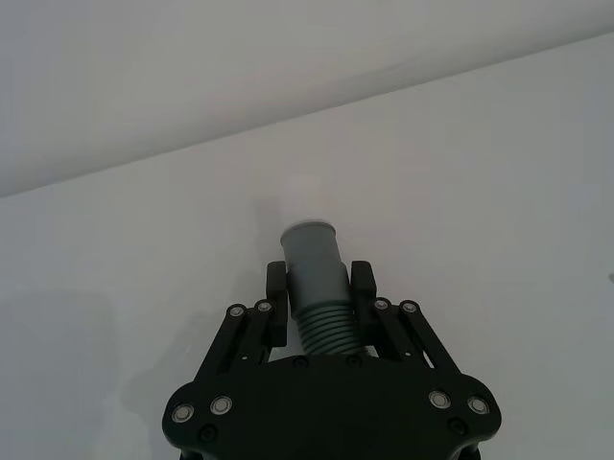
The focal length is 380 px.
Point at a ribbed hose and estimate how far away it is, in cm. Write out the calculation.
Location: (327, 330)
Edge pixels: (300, 338), (354, 325)
Apparent span = √((354 - 300)² + (338 - 325)²) = 56 px
Actual span ≈ 2.2 cm
Distance = focal length · actual span / apparent span = 380 · 2.2 / 56 = 14.9 cm
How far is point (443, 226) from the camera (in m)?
0.210
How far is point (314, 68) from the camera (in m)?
0.290
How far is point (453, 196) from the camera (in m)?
0.223
